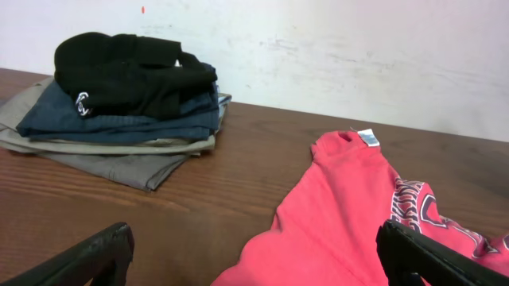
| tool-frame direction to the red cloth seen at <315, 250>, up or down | down |
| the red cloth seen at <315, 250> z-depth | 11.3 inches |
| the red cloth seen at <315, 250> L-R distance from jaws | right 2.6 inches |
